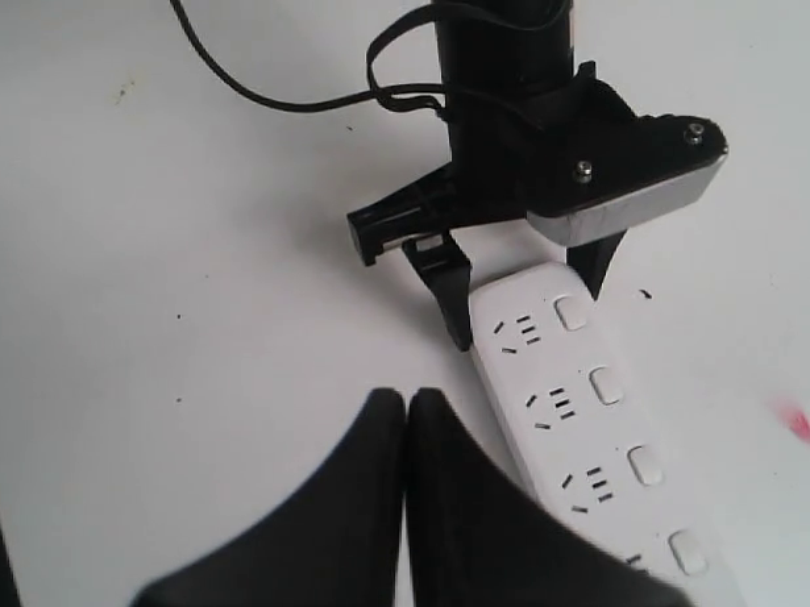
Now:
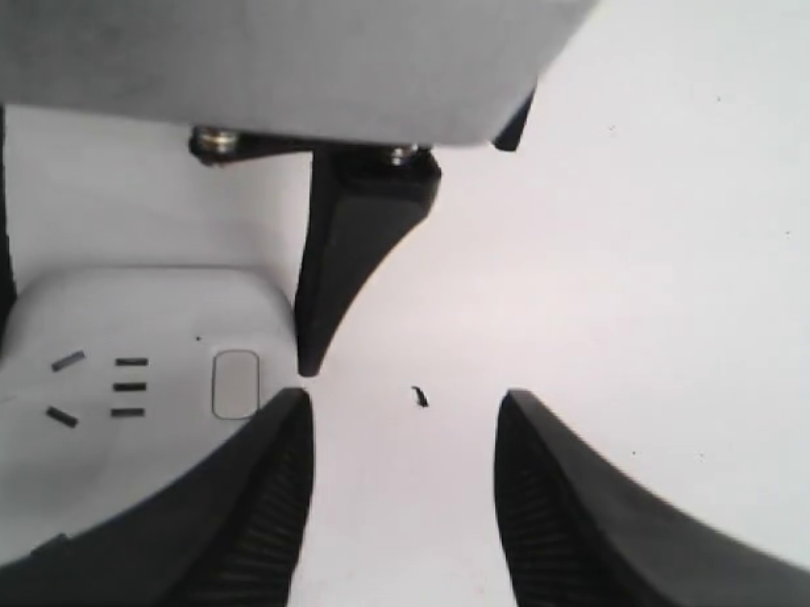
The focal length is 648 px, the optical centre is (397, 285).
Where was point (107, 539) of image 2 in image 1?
on the gripper
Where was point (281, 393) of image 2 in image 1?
on the gripper
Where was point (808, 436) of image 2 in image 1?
out of view
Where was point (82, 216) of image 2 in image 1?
hidden
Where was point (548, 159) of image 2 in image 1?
hidden
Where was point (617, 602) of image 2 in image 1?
on the gripper
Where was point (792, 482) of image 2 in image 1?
out of view
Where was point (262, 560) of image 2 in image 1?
on the gripper
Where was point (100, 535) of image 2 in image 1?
on the gripper
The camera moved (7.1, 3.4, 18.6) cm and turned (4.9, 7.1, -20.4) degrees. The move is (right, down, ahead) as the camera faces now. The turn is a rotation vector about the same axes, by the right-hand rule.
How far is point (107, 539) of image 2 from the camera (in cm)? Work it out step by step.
Match in image 1: it moves with the camera, so can't triangulate
Depth by eye ≈ 6.7 cm
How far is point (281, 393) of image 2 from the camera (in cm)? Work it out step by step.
Match in image 1: it moves with the camera, so can't triangulate
Depth by eye ≈ 11.4 cm
